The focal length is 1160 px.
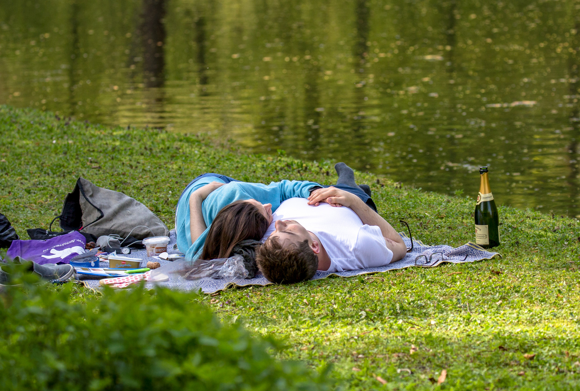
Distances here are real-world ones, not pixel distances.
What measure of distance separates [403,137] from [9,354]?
22253 mm

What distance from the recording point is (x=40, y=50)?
55.5m

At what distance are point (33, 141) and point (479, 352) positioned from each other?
16039mm

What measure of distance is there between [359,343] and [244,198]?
397 centimetres

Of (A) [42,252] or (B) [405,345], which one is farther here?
(A) [42,252]

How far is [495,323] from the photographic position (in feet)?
23.2

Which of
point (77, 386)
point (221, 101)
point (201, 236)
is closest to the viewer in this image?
point (77, 386)

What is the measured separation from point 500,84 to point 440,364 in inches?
1165

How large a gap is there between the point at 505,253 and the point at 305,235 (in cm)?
214

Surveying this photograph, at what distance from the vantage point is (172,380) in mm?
3559

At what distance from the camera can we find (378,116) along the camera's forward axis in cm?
2959

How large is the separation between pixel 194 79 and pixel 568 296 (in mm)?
34478

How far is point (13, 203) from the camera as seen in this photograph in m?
14.5

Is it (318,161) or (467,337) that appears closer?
(467,337)

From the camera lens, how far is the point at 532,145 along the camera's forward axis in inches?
926

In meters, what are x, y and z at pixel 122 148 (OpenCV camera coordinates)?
(-2.93, -0.82, 20.42)

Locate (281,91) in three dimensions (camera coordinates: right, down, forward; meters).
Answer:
(-0.28, -3.26, 36.44)

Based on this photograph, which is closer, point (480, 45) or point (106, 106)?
point (106, 106)

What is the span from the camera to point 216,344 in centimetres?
357

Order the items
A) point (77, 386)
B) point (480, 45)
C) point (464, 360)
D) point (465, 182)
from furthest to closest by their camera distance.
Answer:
1. point (480, 45)
2. point (465, 182)
3. point (464, 360)
4. point (77, 386)

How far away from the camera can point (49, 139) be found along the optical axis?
71.1 ft

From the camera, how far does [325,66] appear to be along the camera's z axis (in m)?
44.4

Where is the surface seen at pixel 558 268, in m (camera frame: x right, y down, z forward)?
(2.15, 0.58, 9.36)
